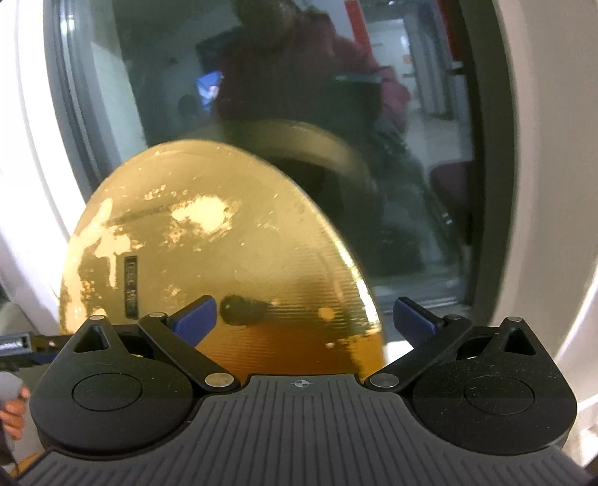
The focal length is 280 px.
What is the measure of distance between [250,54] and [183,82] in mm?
71

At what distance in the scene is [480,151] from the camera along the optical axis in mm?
184

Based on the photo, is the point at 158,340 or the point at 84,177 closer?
the point at 158,340

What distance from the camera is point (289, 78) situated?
0.20m

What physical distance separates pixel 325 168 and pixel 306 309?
148 mm

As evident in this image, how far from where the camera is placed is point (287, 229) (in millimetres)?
146

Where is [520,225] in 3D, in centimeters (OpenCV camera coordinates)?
(19.2, -1.3, 18.7)

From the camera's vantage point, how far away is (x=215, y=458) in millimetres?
35

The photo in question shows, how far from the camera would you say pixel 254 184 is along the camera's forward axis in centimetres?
15.9

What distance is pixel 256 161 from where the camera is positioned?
0.17m

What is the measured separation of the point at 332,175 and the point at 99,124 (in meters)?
0.28

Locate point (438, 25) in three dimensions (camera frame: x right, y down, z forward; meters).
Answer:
(0.106, -0.165, 0.145)

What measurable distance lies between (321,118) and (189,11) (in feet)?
0.54

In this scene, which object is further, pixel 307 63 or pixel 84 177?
pixel 84 177

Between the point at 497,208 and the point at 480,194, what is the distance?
0.067ft

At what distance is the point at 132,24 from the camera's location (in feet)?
0.59

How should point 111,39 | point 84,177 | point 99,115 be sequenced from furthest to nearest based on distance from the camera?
point 84,177, point 99,115, point 111,39

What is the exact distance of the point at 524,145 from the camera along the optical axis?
0.507ft

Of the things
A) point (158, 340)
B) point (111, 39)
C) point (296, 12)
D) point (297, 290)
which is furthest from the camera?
point (111, 39)

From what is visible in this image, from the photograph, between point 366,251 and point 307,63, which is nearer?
point 307,63

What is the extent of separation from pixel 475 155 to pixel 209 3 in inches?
10.43

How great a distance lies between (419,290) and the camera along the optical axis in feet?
0.91

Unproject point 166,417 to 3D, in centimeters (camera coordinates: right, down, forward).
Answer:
(-2.7, 3.5, 4.4)
